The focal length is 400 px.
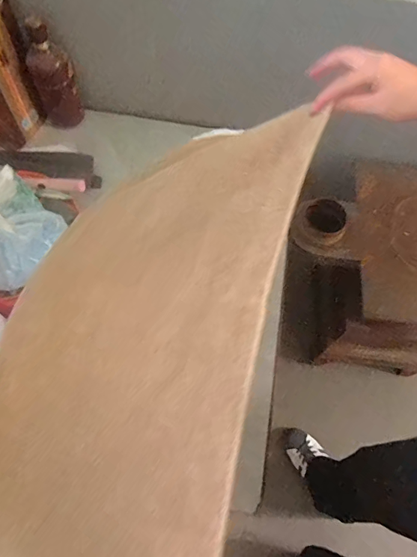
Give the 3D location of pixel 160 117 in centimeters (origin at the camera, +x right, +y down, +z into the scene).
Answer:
(-11.7, -39.2, 98.0)

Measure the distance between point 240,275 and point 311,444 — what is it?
902mm

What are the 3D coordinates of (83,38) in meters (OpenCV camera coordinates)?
(-0.257, -0.493, 0.827)

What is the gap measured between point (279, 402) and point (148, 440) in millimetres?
960

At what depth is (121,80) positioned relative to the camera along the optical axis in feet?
2.985

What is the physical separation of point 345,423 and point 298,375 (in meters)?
0.205

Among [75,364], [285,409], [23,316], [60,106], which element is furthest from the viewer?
[285,409]

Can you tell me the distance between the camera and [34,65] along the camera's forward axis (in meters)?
0.841

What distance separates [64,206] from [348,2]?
0.644 m

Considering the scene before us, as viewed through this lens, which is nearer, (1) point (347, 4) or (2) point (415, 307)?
(1) point (347, 4)

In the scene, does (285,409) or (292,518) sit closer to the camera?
(292,518)

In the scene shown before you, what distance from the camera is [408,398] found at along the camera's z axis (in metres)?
1.283

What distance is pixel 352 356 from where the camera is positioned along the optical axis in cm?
121.2

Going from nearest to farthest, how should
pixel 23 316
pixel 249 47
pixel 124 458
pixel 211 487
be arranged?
pixel 211 487
pixel 124 458
pixel 23 316
pixel 249 47

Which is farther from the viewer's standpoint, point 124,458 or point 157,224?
point 157,224

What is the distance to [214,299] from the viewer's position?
42.5 cm

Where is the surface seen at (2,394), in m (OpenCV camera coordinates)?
(-0.227, 0.127, 0.442)

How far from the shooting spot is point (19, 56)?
81.3 cm

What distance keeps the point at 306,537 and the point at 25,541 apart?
2.978ft

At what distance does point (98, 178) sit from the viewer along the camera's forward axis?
2.962 ft

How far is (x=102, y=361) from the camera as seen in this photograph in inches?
17.00

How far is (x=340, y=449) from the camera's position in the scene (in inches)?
49.17

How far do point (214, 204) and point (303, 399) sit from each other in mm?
989
